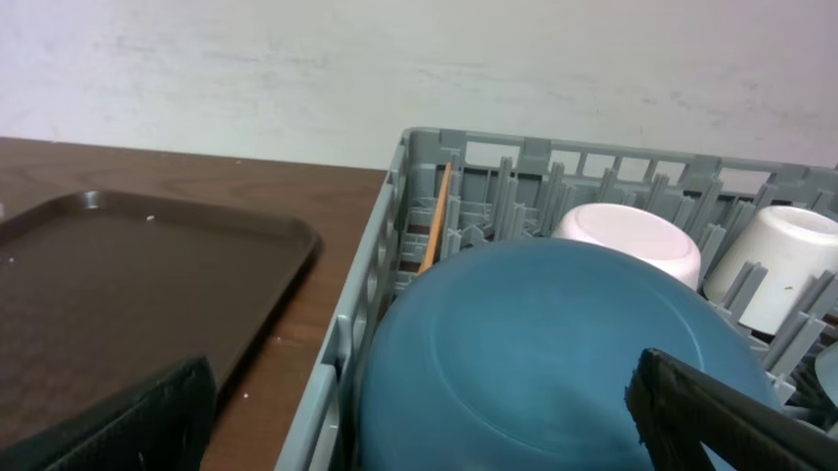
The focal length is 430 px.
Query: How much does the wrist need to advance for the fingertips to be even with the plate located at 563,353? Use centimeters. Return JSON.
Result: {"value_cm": 7.1}
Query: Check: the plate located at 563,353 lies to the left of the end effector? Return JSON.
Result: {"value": false}
